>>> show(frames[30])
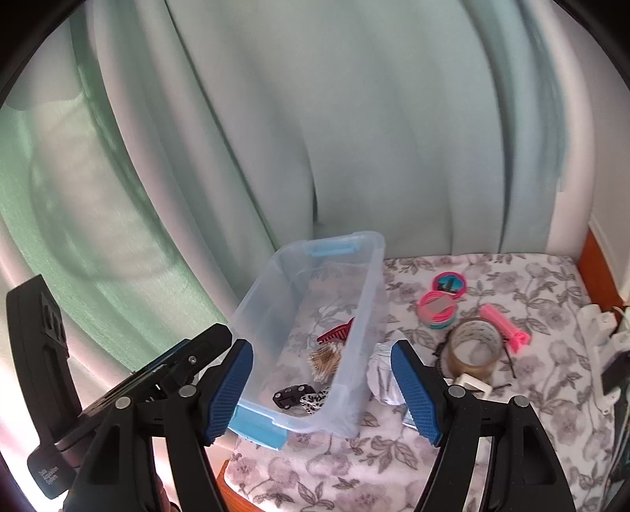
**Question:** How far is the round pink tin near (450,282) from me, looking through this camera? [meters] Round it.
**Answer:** 0.43 m

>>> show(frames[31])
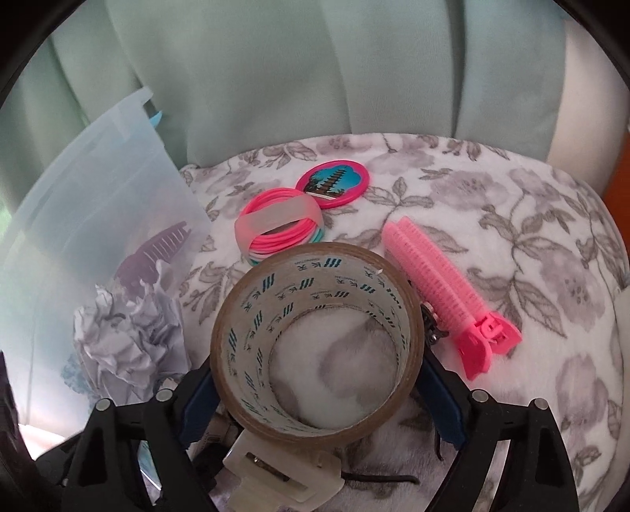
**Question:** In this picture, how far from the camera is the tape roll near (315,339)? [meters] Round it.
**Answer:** 0.14 m

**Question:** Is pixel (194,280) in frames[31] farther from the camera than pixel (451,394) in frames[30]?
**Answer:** Yes

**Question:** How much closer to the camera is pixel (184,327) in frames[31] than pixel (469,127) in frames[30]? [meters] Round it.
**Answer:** 0.07 m

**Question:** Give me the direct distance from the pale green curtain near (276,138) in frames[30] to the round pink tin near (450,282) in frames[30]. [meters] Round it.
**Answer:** 0.43 m

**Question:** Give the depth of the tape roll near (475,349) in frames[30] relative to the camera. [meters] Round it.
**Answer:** 0.32 m

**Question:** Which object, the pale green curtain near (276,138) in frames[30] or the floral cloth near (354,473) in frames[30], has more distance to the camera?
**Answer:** The pale green curtain

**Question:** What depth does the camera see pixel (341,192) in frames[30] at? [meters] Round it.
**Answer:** 0.43 m

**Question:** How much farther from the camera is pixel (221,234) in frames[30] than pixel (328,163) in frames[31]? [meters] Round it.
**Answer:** 0.18 m

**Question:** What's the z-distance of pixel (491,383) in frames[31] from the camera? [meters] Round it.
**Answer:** 0.10 m

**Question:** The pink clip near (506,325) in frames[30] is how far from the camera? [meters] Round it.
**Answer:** 0.30 m

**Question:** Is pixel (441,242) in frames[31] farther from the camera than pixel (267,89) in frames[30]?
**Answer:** No

